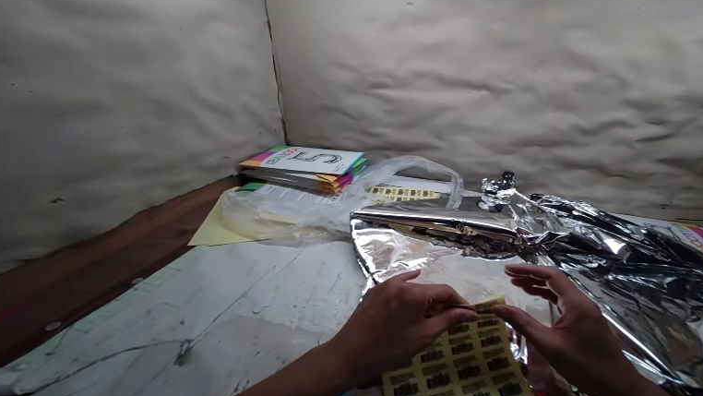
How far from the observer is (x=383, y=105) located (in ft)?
1.881

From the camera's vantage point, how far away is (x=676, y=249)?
340 mm

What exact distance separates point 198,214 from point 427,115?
0.472 metres

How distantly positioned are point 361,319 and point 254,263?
0.242 metres

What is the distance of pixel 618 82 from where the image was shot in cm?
35.9

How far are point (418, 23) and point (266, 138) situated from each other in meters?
0.426

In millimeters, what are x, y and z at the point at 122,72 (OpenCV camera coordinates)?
(-262, -201, 414)

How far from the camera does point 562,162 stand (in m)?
0.493

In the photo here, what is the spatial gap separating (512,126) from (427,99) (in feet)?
0.591

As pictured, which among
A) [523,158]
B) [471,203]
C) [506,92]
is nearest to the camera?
[506,92]

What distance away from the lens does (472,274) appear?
413 millimetres

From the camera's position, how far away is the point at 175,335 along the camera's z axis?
0.384 metres

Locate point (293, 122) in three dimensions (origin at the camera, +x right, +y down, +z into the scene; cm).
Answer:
(-12.5, -22.9, 70.4)

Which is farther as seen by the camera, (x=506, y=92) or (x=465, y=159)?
(x=465, y=159)

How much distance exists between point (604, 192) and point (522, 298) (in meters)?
0.391

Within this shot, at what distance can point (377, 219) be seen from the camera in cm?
46.7

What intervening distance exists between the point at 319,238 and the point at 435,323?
273 millimetres

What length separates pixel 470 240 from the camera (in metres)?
0.480

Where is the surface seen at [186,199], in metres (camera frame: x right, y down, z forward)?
(-0.260, -0.001, 0.574)

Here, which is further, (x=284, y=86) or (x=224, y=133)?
(x=284, y=86)

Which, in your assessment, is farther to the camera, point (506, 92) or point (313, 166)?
point (313, 166)

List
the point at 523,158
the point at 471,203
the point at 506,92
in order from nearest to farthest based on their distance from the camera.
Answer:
the point at 506,92, the point at 523,158, the point at 471,203

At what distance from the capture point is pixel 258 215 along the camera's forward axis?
0.564 metres
